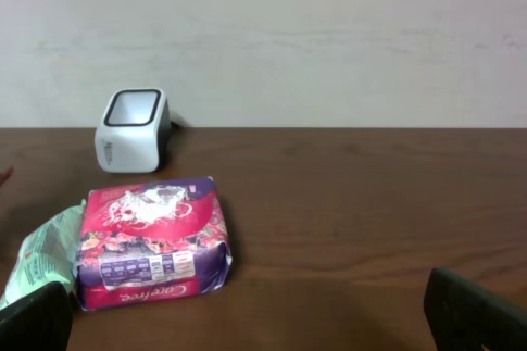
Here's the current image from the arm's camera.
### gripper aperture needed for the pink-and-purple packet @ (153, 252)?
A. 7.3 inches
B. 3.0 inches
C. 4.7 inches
C. 4.7 inches

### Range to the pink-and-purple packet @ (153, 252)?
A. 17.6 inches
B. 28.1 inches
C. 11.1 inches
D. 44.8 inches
C. 11.1 inches

